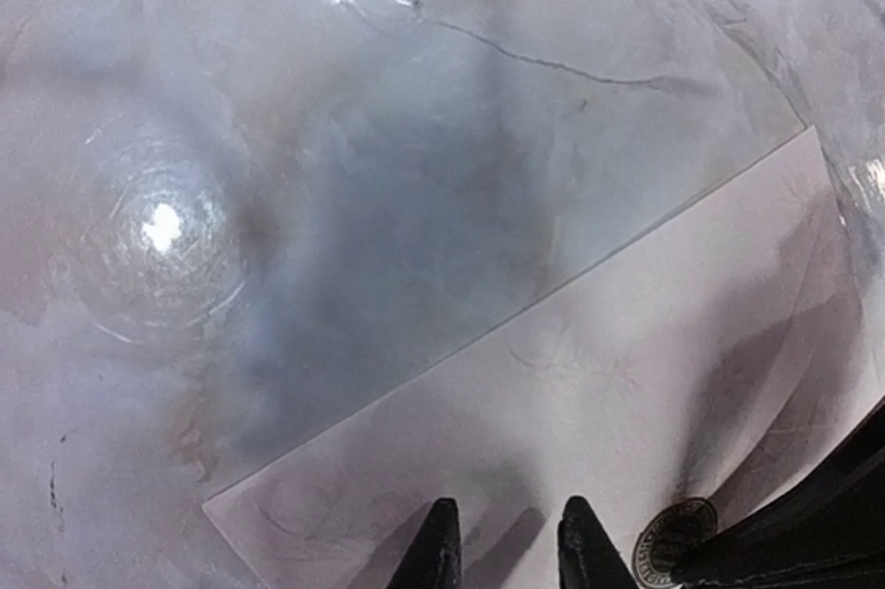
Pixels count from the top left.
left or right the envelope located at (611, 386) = right
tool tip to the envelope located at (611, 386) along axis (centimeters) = 2
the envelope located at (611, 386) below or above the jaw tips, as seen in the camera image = above
